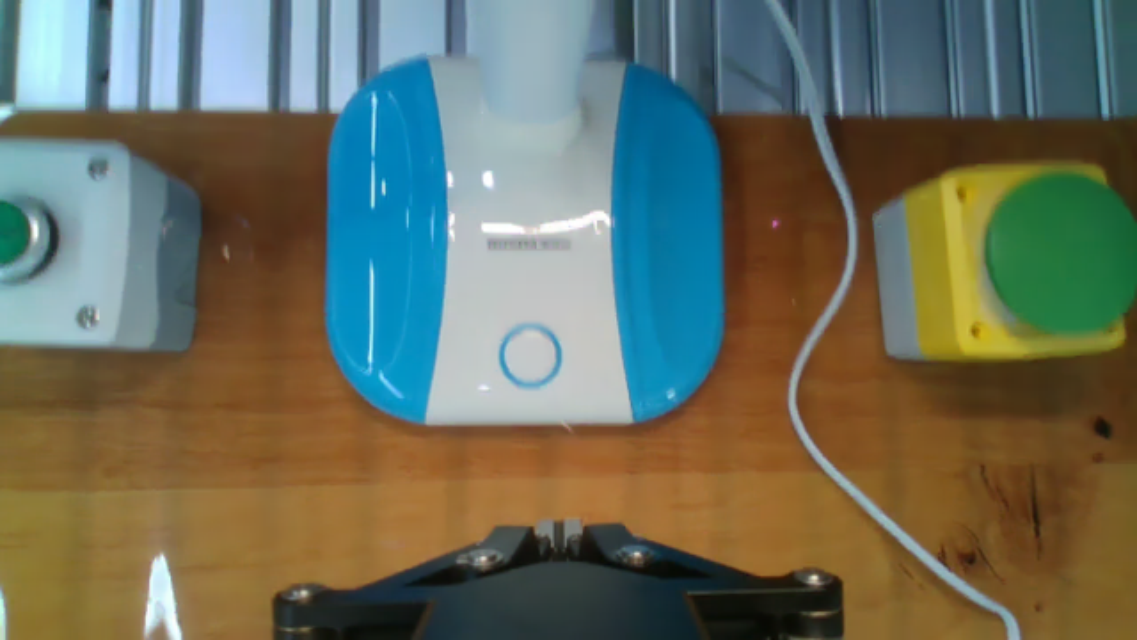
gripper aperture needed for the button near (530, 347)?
Probably around 2.5 cm.

